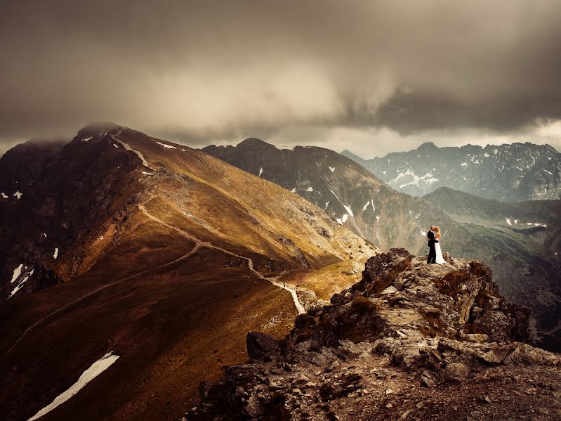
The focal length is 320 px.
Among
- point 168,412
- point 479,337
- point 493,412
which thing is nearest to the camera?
point 493,412

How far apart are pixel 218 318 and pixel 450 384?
56.7 meters

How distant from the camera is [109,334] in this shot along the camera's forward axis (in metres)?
74.5

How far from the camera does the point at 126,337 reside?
71.8 meters

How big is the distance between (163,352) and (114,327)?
72.7 ft

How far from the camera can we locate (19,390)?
234 ft

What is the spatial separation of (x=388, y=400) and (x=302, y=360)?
8.57 metres

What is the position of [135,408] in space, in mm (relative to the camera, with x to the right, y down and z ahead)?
(-21699, 29889, 48011)

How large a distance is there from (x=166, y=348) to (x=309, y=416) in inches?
2088

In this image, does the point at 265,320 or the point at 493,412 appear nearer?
the point at 493,412

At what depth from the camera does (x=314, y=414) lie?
18.9 meters

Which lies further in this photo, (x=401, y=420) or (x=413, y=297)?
(x=413, y=297)

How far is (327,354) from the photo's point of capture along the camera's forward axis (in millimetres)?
26493

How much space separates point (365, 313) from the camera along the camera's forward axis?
1284 inches

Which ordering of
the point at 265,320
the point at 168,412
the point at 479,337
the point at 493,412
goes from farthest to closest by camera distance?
the point at 265,320 > the point at 168,412 > the point at 479,337 > the point at 493,412

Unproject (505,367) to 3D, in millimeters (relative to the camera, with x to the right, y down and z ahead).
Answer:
(13822, 9706, 19527)

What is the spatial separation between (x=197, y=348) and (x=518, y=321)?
50.4m

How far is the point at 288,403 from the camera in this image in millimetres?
20316

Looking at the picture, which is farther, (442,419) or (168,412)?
(168,412)

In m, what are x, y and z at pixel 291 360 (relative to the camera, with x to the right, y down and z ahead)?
(0.88, 12.56, 26.50)

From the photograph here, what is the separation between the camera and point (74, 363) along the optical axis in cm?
7062

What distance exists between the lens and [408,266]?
39.9 meters

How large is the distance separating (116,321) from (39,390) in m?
18.7
